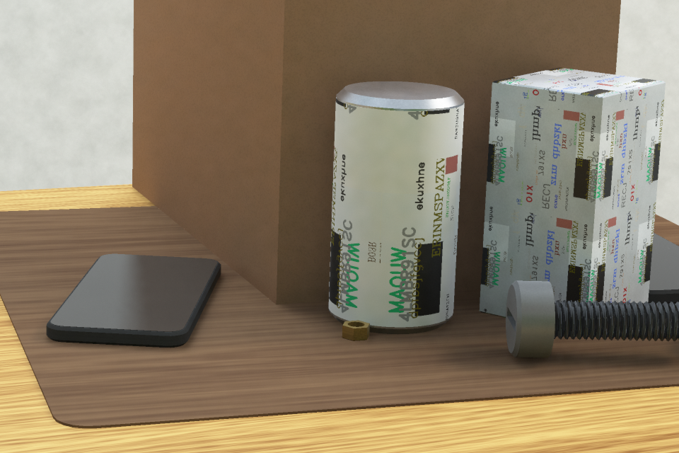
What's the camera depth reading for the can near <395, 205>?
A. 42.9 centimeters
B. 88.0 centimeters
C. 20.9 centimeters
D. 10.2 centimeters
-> B.
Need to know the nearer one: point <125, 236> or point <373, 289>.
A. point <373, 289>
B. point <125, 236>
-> A.
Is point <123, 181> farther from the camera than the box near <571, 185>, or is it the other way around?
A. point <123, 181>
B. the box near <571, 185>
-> A.
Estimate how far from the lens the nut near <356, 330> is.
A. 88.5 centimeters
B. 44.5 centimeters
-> A.
